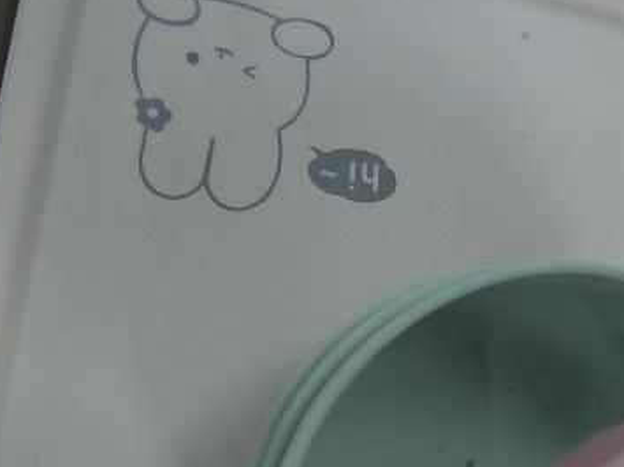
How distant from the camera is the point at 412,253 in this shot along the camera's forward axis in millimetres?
261

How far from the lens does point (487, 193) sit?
26.6 centimetres

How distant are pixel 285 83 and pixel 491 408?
4.61 inches

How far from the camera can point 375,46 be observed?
262mm

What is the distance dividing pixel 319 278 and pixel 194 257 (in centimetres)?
3.9

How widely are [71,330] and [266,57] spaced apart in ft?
0.33

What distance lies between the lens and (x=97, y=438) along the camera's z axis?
24.3 cm

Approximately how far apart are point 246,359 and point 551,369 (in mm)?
92

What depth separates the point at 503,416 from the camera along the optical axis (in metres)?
0.24

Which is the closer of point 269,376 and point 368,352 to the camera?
point 368,352

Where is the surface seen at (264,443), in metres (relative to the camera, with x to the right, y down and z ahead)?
(-0.014, 0.063, 0.243)

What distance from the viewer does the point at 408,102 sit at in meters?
0.26

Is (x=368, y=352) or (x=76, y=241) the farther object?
(x=76, y=241)

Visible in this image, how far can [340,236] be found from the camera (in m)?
0.26

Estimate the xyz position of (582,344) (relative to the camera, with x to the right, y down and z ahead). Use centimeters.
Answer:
(7.9, 3.2, 23.3)

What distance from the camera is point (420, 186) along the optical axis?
0.861ft

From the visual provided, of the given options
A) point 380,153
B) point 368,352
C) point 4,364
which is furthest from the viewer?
point 380,153

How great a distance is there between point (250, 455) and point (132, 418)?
3.7 centimetres

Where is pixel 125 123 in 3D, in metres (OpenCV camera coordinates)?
(-0.055, -0.032, 0.249)

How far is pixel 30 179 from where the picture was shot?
0.796 ft

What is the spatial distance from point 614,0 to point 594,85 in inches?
1.10

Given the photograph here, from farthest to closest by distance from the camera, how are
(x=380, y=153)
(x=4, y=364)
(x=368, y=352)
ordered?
1. (x=380, y=153)
2. (x=4, y=364)
3. (x=368, y=352)
